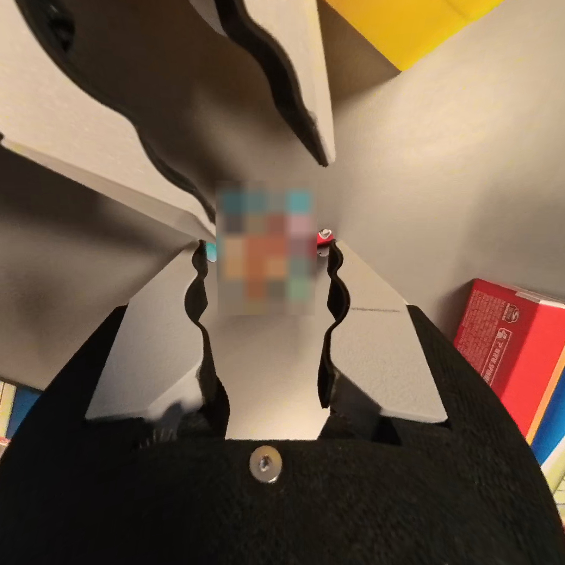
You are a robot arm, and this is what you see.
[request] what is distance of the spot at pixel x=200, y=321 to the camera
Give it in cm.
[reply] 16.2 cm
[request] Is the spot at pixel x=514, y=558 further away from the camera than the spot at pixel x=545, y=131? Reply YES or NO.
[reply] NO
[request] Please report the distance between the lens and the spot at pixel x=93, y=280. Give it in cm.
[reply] 15.2 cm
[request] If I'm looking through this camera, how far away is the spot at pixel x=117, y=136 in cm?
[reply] 6.2 cm
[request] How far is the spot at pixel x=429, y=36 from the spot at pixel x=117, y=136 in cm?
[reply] 11.7 cm
